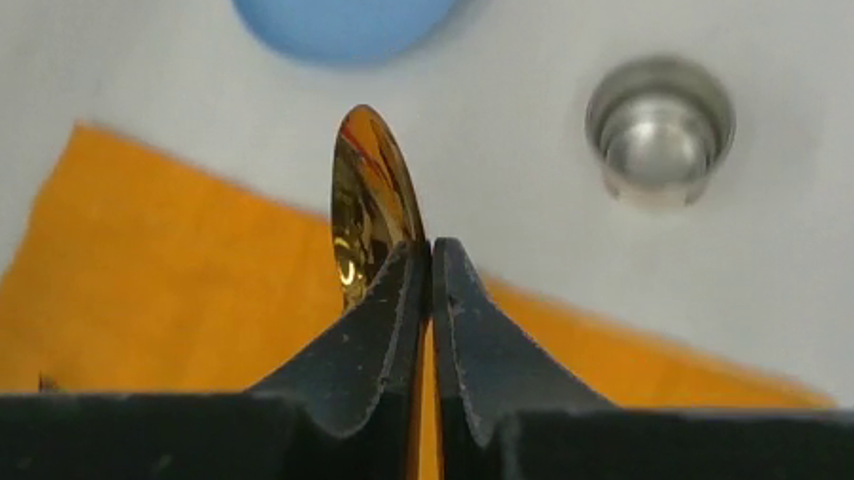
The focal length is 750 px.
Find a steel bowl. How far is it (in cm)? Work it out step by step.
Position in the image: (661, 112)
Edge pixels: (587, 130), (733, 130)
Size in the image = 733 - 587 = 146 px
Real size ≈ 8.2 cm
Distance from the camera = focal length · real size / size in the image = 750 · 8.2 / 146 = 42.1 cm
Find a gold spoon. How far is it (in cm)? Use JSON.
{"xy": [374, 205], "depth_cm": 16.0}
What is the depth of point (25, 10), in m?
0.655
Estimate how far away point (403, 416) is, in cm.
6.9
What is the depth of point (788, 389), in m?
0.422
